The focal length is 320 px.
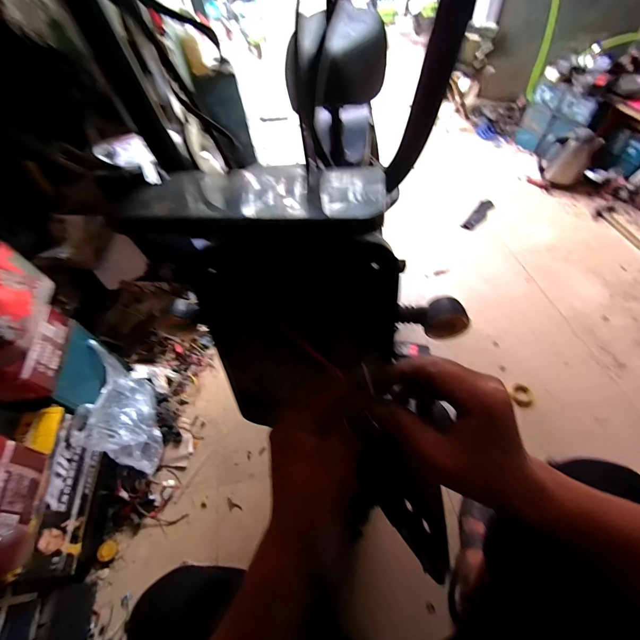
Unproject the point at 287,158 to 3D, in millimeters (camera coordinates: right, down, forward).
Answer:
(-128, -634, 1248)

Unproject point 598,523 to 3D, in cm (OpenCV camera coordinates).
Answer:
(22.8, 16.6, 25.9)

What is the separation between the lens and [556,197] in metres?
1.429

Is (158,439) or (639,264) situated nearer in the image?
(158,439)

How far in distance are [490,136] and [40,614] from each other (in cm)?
251.5

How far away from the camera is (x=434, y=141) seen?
184.5cm

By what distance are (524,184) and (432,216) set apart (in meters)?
0.458

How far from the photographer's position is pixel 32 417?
693 mm

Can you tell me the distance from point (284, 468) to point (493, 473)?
15.5cm

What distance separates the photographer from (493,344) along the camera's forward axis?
1039mm

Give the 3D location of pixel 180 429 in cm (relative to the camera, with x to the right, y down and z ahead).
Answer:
(-41.4, 32.4, 94.2)

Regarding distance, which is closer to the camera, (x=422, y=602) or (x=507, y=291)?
(x=422, y=602)

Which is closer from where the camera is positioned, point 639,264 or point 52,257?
point 52,257

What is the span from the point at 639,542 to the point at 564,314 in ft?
3.404

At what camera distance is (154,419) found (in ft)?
2.892

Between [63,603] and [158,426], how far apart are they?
1.249 feet

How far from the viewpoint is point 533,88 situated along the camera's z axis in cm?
155.3

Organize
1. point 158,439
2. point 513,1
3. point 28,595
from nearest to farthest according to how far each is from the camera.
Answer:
point 28,595 → point 158,439 → point 513,1

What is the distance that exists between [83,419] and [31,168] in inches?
36.66

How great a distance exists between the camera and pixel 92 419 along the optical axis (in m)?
0.784

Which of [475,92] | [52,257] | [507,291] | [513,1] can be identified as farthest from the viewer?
[475,92]

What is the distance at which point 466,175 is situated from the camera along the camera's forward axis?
5.657ft

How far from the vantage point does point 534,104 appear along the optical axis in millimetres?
1587
